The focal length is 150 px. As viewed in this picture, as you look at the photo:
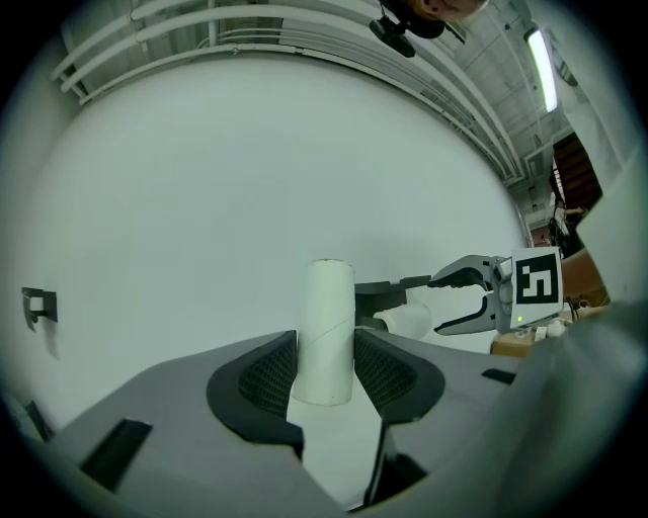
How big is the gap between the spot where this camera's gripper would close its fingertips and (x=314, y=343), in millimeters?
21

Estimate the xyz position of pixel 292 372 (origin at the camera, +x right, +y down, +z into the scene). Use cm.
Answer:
(-2.5, 9.0, 10.0)

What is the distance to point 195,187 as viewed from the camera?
0.28 m

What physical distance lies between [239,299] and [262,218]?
18.1 cm

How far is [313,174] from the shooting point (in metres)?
0.38

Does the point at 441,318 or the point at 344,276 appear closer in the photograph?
the point at 344,276

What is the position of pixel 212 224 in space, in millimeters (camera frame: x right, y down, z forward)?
(-245, -72, 284)

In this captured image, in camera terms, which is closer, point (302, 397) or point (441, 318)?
point (302, 397)

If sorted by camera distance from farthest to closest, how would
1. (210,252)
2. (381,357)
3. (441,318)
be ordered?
(441,318) > (210,252) > (381,357)

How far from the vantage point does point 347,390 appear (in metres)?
0.10

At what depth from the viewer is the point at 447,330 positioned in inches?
7.37

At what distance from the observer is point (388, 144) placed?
0.53m

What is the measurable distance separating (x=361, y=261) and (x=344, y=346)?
280 millimetres

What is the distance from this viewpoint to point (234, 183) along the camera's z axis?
31.6 centimetres

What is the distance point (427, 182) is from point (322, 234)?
56.6 centimetres

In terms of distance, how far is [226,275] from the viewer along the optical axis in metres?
0.28

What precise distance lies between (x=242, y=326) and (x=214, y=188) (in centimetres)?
31.9

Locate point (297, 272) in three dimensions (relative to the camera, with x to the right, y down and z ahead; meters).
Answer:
(-0.058, 0.033, 0.318)

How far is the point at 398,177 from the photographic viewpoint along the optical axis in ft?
1.60

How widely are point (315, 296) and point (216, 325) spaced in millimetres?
264

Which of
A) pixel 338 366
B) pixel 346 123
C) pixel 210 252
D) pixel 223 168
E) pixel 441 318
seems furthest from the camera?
pixel 346 123

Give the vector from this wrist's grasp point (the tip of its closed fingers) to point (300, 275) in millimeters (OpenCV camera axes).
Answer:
(-60, -14, 209)

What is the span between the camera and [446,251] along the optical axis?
0.49 m

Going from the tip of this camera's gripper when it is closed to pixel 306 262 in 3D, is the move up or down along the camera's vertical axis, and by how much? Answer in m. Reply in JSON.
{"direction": "up", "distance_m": 0.041}

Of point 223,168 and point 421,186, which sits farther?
point 421,186

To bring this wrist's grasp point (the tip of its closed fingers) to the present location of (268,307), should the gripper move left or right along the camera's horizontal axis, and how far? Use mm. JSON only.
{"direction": "left", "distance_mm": 120}

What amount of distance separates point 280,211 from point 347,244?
17.5cm
